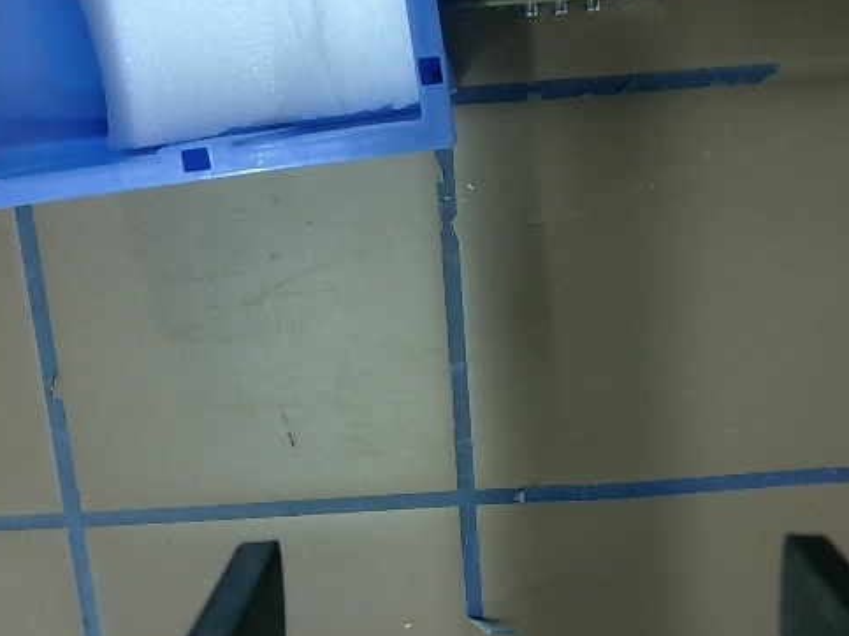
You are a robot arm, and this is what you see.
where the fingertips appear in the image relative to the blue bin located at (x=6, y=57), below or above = Below
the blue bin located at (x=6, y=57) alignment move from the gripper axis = 8.3 inches to the left, then 5.0 inches up
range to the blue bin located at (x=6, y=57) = 13.9 inches
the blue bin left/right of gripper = Left
